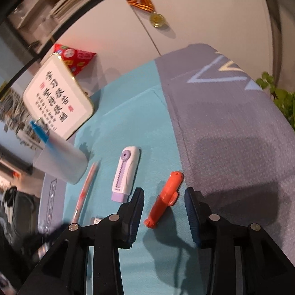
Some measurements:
> Please check if the orange utility knife @ (166, 197)'s width goes beyond 3cm.
[a] Yes [b] No
b
> Between the cup @ (61, 161) and the orange utility knife @ (166, 197), which is further from where the shot was taken?
[a] the orange utility knife [b] the cup
b
